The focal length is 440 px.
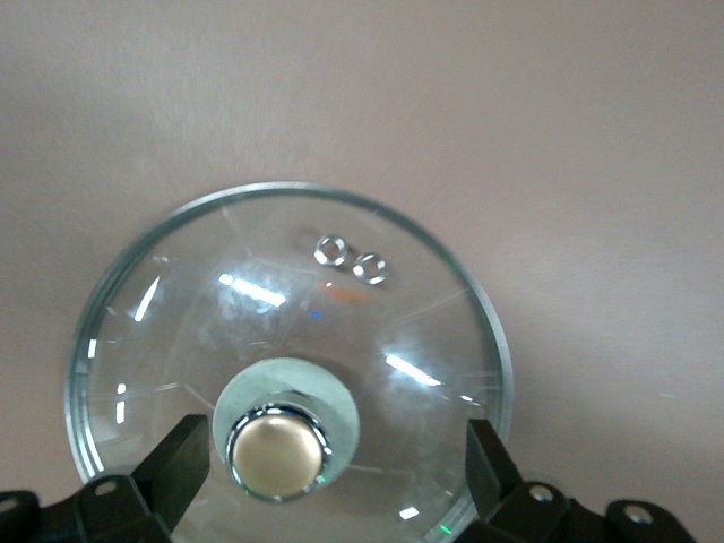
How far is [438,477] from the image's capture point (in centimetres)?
25.5

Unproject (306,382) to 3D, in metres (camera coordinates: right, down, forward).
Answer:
(-0.028, 0.051, 0.209)

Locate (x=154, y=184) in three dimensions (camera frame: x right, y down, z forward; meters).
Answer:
(-0.110, -0.048, 0.228)

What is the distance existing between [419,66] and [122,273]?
7.51 inches

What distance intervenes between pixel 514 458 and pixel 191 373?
7.54 inches

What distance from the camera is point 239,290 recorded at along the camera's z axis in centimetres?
23.6

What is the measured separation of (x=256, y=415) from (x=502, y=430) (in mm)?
144

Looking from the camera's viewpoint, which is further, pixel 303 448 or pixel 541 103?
pixel 541 103

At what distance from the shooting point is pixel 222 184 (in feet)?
0.75

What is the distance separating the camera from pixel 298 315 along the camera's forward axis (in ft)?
0.79

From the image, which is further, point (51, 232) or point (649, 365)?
point (649, 365)

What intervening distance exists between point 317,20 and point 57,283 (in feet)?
0.64

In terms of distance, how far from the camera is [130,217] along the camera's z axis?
229 millimetres

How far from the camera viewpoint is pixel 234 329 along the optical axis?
23.8cm

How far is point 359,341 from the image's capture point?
243 millimetres

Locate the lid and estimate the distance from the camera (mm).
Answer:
(289, 368), 211 mm

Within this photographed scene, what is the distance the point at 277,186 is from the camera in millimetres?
230

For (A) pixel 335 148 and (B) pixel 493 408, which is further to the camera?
(B) pixel 493 408
